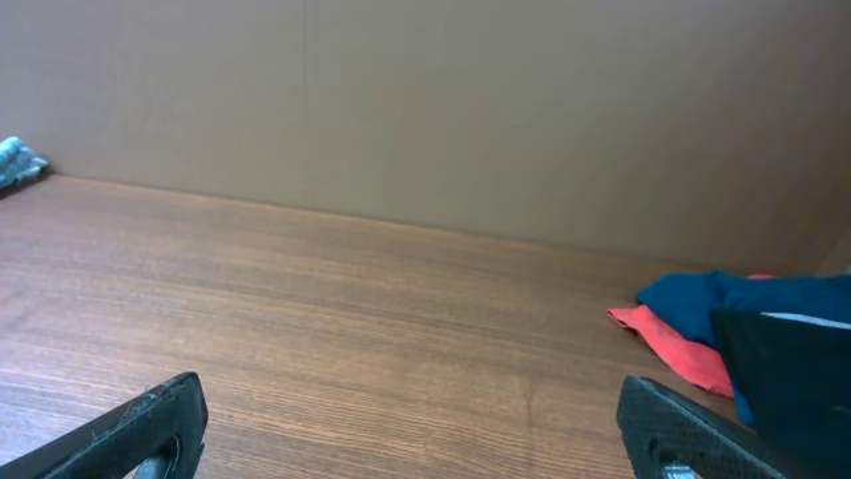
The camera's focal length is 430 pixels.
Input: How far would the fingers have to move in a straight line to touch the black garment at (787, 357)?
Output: About 0.394 metres.
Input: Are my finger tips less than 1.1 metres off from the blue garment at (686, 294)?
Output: Yep.
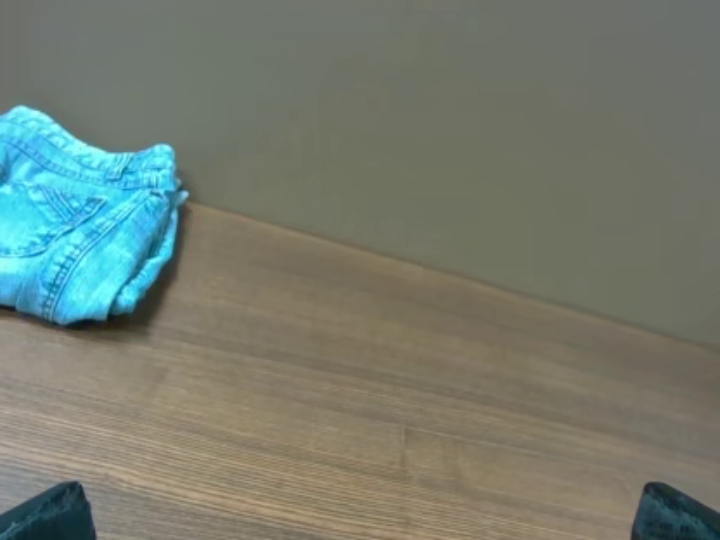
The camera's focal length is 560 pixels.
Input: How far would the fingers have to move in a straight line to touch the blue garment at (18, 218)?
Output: About 0.436 metres.
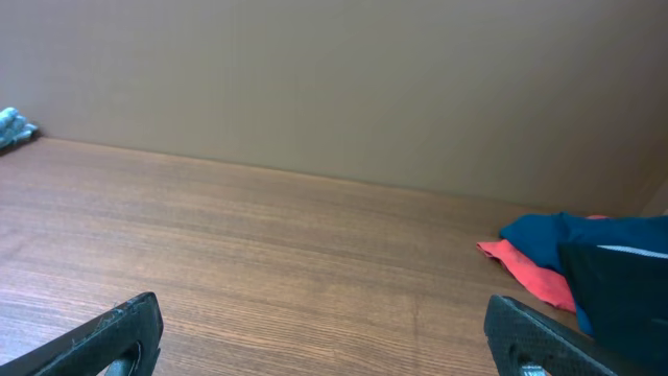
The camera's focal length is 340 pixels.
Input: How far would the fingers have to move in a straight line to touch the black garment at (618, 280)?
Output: About 0.395 metres.
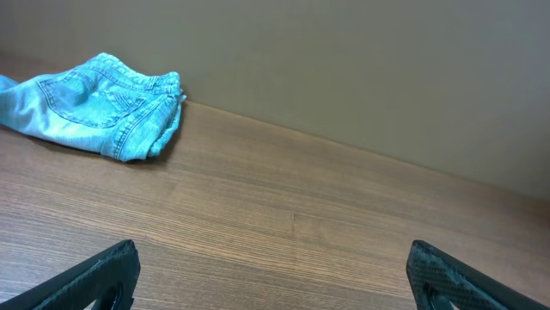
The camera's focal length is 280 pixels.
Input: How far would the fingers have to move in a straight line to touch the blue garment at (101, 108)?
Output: About 0.430 metres.
